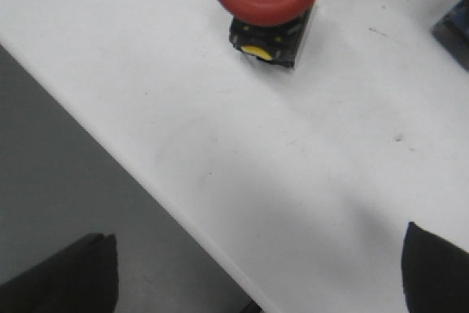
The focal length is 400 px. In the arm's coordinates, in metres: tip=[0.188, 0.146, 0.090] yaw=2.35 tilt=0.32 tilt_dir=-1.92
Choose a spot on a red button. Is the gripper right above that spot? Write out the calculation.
Red button: at (264, 8)
Spot straight below the gripper: (279, 223)
Offset right in the picture ~ -0.004 m
Offset up in the picture ~ 0.081 m
Picture right, in the arm's axes = (cos(yaw), sin(yaw)) = (cos(2.35), sin(2.35)) = (-0.703, 0.711)
Picture up, in the arm's axes = (-sin(yaw), cos(yaw)) = (-0.711, -0.703)
Move = offset right * picture right + offset up * picture up = -0.004 * (-0.703, 0.711) + 0.081 * (-0.711, -0.703) = (-0.055, -0.060) m
Target = tip + move = (0.188, 0.146) + (-0.055, -0.060) = (0.133, 0.086) m
Distance to move = sqrt((-0.055)**2 + (-0.060)**2) = 0.081 m
Lined up (within 0.02 m)? 0.081 >= 0.02, so no
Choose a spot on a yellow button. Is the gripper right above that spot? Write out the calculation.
Yellow button: at (254, 50)
Spot straight below the gripper: (279, 223)
Offset right in the picture ~ -0.012 m
Offset up in the picture ~ 0.078 m
Picture right, in the arm's axes = (cos(yaw), sin(yaw)) = (cos(2.35), sin(2.35)) = (-0.703, 0.711)
Picture up, in the arm's axes = (-sin(yaw), cos(yaw)) = (-0.711, -0.703)
Move = offset right * picture right + offset up * picture up = -0.012 * (-0.703, 0.711) + 0.078 * (-0.711, -0.703) = (-0.047, -0.063) m
Target = tip + move = (0.188, 0.146) + (-0.047, -0.063) = (0.141, 0.083) m
Distance to move = sqrt((-0.047)**2 + (-0.063)**2) = 0.079 m
Lined up (within 0.02 m)? 0.079 >= 0.02, so no
